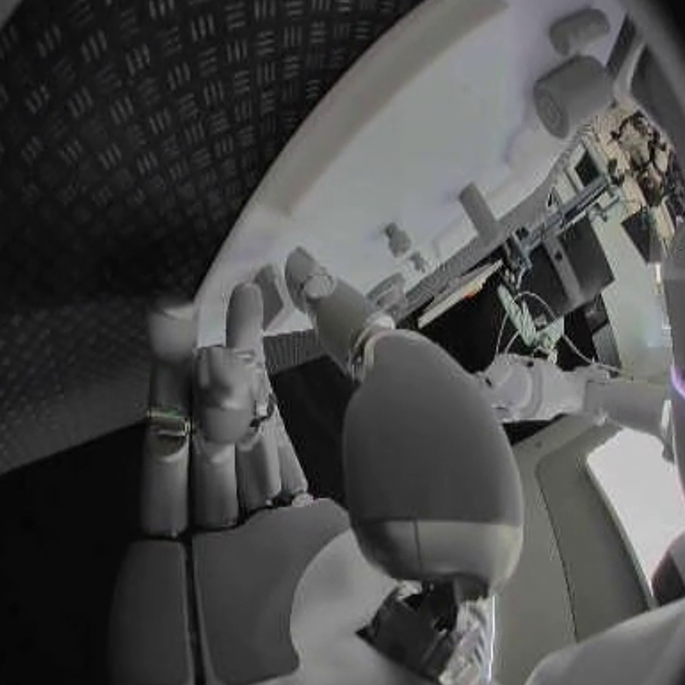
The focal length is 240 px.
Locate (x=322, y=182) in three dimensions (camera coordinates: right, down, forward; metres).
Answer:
(-0.006, -0.047, 0.081)

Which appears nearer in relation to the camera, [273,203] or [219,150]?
[219,150]

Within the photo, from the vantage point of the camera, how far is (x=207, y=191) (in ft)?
0.247

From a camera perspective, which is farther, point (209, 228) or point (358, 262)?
point (358, 262)

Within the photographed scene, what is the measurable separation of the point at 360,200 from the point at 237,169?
5.4 centimetres

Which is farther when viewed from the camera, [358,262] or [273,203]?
[358,262]

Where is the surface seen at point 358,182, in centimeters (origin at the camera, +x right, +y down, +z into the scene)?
(0.8, -5.3, 9.1)

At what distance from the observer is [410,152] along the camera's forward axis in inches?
3.57

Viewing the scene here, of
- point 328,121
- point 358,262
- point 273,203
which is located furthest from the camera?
point 358,262

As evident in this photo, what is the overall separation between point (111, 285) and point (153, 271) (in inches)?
0.81

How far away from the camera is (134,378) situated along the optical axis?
0.430 ft

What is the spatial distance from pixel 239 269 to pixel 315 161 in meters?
0.064

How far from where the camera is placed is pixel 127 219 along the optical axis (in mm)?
58

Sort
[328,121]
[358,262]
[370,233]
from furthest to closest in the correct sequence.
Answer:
[358,262] > [370,233] > [328,121]

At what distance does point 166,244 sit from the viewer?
0.080 metres

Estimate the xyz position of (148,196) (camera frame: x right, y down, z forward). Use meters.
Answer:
(-0.065, -0.042, 0.059)

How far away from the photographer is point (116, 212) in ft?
0.175

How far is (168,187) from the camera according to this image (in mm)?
63

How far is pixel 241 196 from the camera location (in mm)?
88

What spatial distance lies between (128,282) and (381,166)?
0.116 metres

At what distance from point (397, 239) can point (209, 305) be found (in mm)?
114

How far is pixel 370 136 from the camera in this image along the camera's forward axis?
0.241ft

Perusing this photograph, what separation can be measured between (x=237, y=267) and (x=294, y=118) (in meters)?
0.066
